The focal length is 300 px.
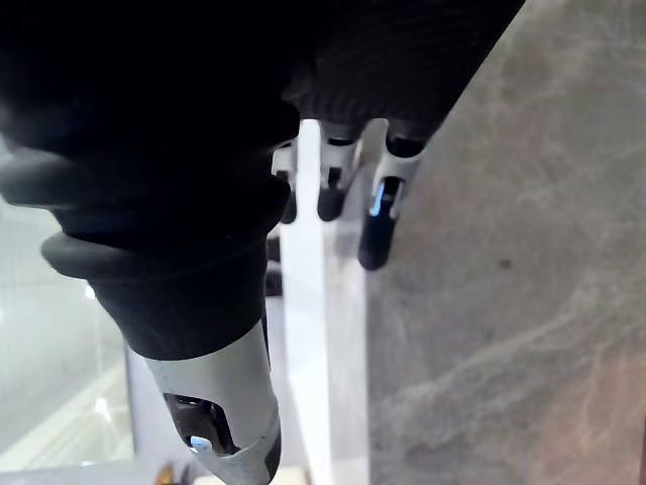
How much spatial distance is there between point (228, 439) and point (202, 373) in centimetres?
2.3

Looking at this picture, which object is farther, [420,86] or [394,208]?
[394,208]

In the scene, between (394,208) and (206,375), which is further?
(394,208)

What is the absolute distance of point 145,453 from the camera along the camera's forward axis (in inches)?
24.12

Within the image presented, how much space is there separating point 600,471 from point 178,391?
0.776 feet

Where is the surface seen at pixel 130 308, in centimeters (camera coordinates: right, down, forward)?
(-3.6, 1.1, 6.0)

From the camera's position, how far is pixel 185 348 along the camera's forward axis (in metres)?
0.064

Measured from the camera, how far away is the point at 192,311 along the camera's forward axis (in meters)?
0.061

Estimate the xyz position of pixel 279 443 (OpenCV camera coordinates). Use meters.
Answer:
(-0.010, 0.057, 0.092)

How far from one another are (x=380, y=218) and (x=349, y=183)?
0.023 m

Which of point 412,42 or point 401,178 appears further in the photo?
point 401,178

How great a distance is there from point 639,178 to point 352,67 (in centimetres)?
19.9

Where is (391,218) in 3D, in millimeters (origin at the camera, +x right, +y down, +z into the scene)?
(32, -15, 127)

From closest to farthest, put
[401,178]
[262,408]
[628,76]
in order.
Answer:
1. [262,408]
2. [401,178]
3. [628,76]

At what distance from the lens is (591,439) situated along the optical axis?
0.166m

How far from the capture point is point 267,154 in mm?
57

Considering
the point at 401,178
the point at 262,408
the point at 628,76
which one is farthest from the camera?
the point at 628,76

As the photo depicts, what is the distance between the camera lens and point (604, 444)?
16.7cm

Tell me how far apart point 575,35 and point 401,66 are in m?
0.166

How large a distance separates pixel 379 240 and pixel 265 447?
0.085 m

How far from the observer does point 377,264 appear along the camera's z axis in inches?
5.40

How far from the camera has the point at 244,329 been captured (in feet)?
0.226

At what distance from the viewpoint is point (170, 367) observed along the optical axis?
6.7 centimetres
